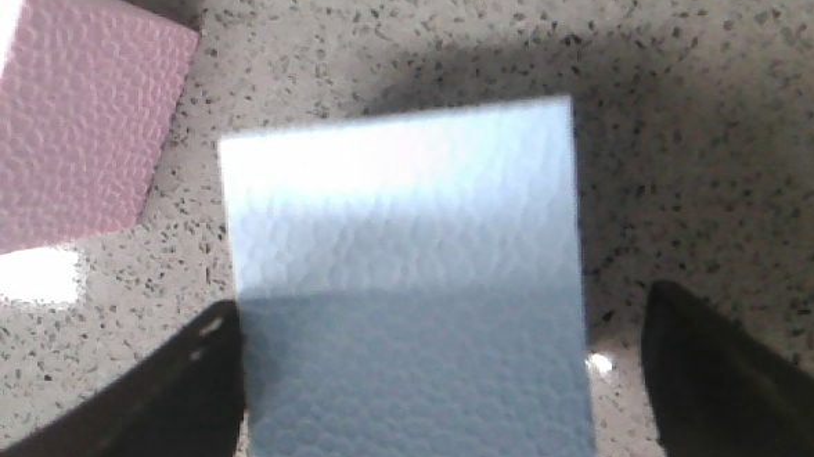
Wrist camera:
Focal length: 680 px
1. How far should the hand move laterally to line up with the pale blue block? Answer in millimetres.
8 mm left.
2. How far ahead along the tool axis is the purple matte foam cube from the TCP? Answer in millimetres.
56 mm.
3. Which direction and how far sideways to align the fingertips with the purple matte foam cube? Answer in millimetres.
82 mm left.
